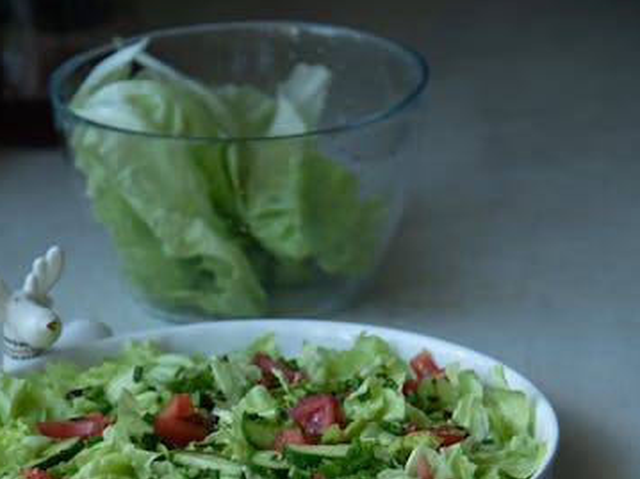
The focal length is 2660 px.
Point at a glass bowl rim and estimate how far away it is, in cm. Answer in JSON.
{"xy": [252, 27], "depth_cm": 153.2}
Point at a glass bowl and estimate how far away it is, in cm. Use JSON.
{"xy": [243, 162], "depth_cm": 138.5}
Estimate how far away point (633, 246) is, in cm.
153.7
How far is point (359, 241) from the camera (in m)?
1.423
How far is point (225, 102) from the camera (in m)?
1.448
